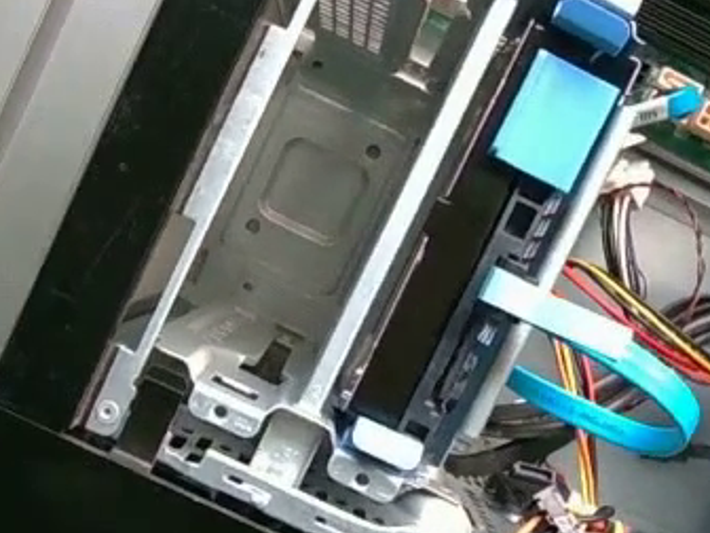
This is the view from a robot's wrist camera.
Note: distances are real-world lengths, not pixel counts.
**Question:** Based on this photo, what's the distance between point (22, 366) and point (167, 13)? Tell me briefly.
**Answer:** Roughly 0.079 metres.

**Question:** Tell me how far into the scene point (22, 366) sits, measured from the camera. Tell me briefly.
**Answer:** Approximately 0.173 metres.

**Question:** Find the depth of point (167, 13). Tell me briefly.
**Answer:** Looks like 0.172 metres.

